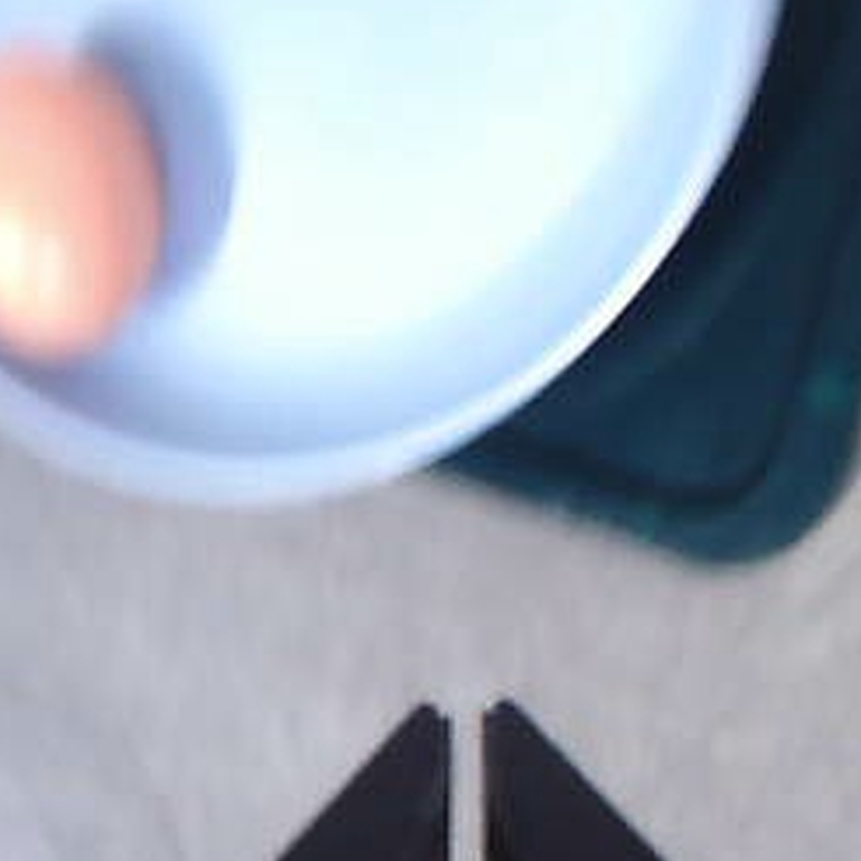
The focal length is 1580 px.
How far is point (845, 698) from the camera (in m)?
0.281
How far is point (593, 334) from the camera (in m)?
0.266
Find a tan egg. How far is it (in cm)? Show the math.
Pixel: (47, 201)
Endpoints: (45, 54), (45, 358)
Size in the image = 358 − 54 = 304 px
Actual size ≈ 5.9 cm
Depth = focal length × actual size / size in the image = 1580 × 5.9 / 304 = 30.7 cm
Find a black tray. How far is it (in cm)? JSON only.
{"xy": [705, 425], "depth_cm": 28.7}
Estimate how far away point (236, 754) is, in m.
0.322
